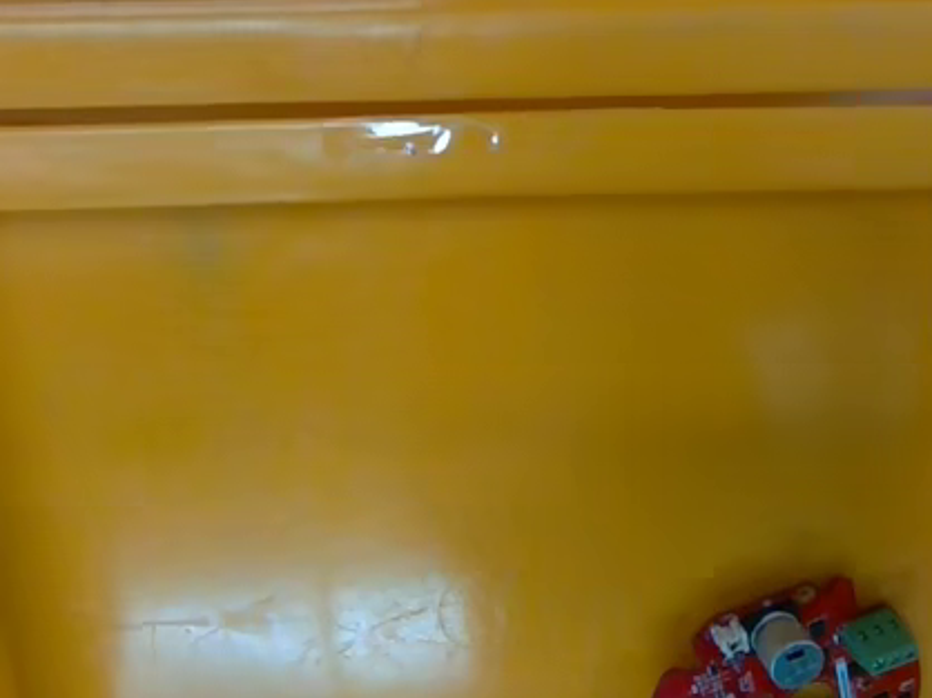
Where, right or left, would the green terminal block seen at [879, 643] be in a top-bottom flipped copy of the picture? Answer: right
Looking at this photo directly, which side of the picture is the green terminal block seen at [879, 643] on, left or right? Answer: right
